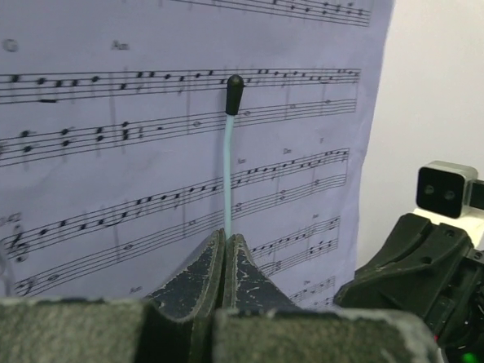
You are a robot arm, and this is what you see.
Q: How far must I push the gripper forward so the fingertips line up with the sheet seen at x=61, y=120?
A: 0.4 inches
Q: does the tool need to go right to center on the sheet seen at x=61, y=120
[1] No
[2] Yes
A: 1
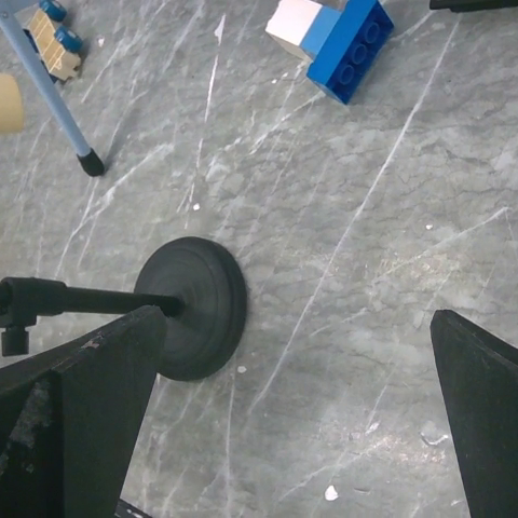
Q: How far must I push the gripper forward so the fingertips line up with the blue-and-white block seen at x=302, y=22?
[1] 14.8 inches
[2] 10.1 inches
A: 2
